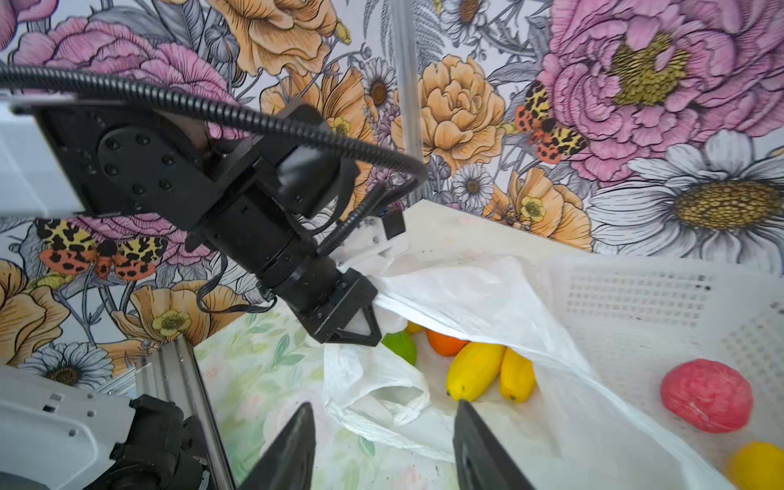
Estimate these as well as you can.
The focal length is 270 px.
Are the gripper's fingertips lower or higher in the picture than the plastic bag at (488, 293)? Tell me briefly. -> The gripper's fingertips are lower in the picture.
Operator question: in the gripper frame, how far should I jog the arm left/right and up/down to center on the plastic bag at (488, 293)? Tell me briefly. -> Go 0.102 m right and 0.057 m down.
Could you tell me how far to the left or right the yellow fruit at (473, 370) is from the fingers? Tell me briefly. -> 0.125 m right, more or less.
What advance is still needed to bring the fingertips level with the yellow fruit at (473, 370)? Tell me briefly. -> 0.208 m ahead.
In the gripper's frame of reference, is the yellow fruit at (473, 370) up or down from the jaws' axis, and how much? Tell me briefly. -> It's 0.209 m down.
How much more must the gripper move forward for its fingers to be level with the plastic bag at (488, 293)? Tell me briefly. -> 0.156 m from the fingertips.
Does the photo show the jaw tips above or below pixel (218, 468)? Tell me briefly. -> In the photo, the jaw tips are above pixel (218, 468).
